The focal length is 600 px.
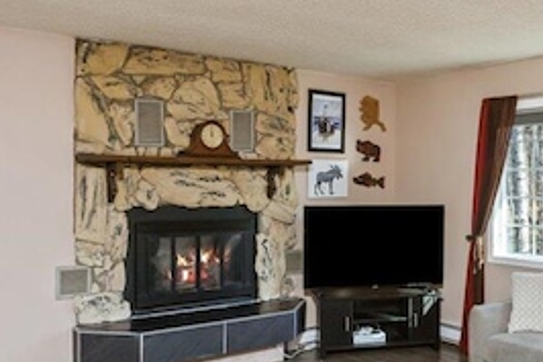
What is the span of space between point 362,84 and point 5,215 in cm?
330

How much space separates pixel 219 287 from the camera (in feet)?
16.7

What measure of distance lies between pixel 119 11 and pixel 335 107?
251cm

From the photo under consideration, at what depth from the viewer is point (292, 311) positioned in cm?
492

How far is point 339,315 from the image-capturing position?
5.10 metres

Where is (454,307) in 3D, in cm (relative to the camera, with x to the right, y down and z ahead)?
(169, 116, 540)

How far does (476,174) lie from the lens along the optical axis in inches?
199

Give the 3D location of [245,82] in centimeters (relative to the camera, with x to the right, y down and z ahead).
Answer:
(-19, -84, 522)

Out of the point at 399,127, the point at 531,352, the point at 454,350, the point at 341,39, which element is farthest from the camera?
the point at 399,127

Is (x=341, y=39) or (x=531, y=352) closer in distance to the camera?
(x=531, y=352)

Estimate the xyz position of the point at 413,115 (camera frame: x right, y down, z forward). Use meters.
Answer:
(1.44, -0.66, 5.87)

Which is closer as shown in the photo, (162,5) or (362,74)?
(162,5)

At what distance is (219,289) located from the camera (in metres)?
5.11

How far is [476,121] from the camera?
515cm

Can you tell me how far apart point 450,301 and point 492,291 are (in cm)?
52

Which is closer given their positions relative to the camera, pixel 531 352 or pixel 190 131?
pixel 531 352

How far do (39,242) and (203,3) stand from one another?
6.83 feet

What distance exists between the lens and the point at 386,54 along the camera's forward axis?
466 centimetres

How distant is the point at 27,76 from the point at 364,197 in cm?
311

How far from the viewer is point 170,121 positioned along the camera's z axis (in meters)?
4.89

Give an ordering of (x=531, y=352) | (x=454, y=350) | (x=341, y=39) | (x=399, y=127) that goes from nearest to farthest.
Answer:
(x=531, y=352) → (x=341, y=39) → (x=454, y=350) → (x=399, y=127)

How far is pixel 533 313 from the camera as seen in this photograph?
3874 mm

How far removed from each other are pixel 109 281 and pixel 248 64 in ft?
6.75
